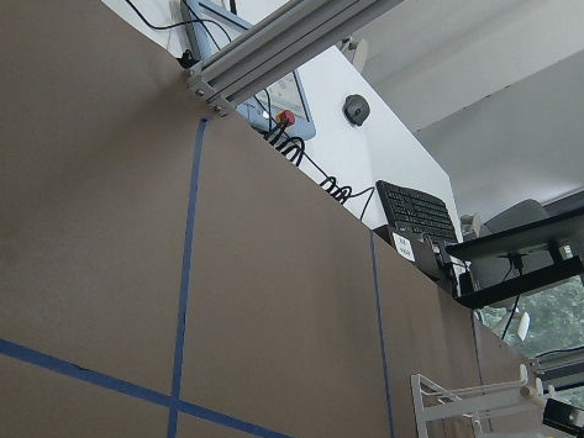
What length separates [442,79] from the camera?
2.575 meters

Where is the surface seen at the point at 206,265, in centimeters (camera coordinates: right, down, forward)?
(-8.9, 4.9, 59.9)

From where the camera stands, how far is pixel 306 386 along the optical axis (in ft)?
2.166

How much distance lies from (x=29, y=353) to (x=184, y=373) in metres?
0.150

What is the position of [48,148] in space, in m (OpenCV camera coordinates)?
(-0.208, -0.060, 0.489)

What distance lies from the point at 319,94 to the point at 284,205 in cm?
58.9

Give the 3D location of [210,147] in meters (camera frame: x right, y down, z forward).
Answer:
(-0.097, -0.085, 0.685)

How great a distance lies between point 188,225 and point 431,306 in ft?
2.040

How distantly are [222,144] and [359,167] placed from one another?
0.672 metres

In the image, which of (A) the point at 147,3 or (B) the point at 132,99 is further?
(A) the point at 147,3

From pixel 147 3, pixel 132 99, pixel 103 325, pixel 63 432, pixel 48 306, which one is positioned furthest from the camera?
pixel 147 3

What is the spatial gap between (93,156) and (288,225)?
0.304 m

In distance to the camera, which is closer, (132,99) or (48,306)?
(48,306)

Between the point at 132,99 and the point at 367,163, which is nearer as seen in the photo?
the point at 132,99

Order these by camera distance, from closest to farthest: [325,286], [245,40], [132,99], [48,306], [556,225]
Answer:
[48,306], [132,99], [245,40], [325,286], [556,225]

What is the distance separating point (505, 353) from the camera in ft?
4.443

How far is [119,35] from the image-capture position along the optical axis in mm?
625

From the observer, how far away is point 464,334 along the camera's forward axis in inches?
46.00

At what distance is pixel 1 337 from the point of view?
0.393 m

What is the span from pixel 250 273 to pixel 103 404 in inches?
9.93

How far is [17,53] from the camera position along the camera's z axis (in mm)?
501

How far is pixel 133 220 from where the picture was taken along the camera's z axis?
538mm

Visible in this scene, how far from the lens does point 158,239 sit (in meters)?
0.555
